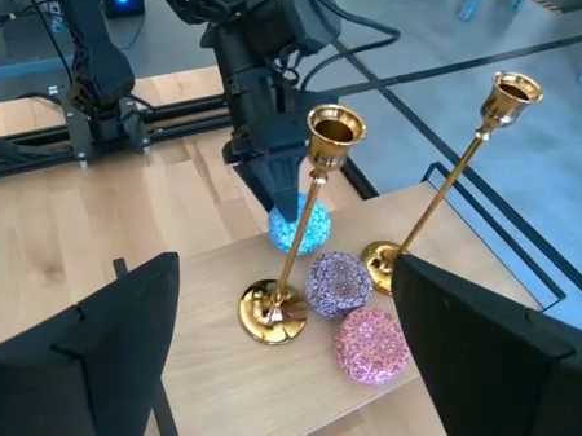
Q: how far do the fingers have to go forward to get to the pink cup at (x=373, y=343)
(A) 0.199 m (B) 0.127 m
A: (A)
Q: Shift the hand to face the purplish cup at (x=338, y=285): how much over and up or down?
(A) 0.071 m to the right, 0.159 m up (B) 0.071 m to the right, 0.159 m down (C) 0.071 m to the left, 0.159 m down (D) 0.071 m to the left, 0.159 m up
A: (B)
Q: Going 0.5 m along the direction the fingers point: short of the purplish cup at (x=338, y=285) still?
(A) Yes (B) No
A: (B)
Q: sideways move needed to align with the pink cup at (x=373, y=343)?
(A) 0.093 m to the left (B) 0.093 m to the right
A: (B)
